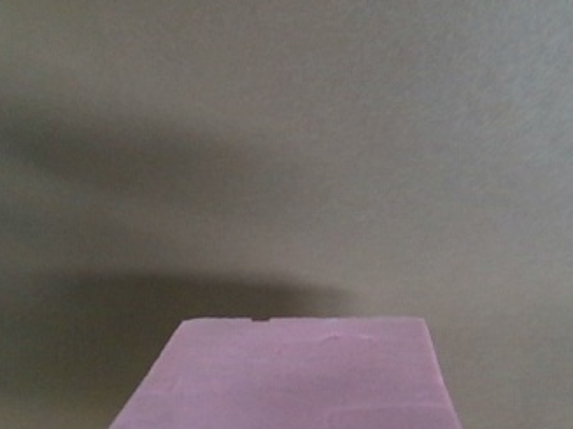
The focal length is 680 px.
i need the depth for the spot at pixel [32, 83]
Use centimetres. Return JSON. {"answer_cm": 22.1}
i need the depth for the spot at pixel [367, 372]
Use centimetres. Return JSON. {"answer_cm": 13.6}
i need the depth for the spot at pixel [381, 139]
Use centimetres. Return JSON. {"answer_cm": 21.1}
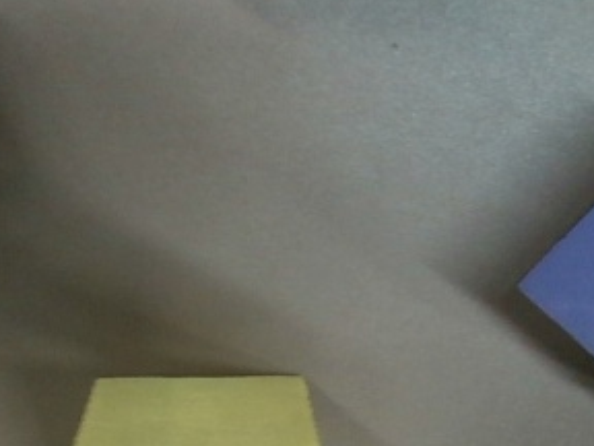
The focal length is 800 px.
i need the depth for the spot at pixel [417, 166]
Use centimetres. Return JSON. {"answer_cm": 22.8}
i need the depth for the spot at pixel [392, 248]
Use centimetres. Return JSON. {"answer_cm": 23.3}
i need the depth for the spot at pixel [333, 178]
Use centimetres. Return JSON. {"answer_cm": 22.7}
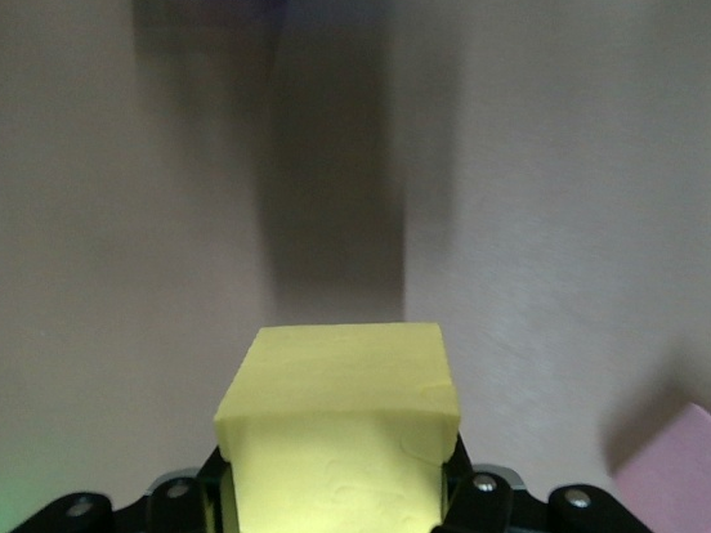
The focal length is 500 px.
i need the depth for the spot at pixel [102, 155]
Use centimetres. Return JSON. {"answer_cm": 25.6}
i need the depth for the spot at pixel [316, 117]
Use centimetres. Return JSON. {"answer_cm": 23.6}
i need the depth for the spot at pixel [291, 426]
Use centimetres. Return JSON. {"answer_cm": 12.6}
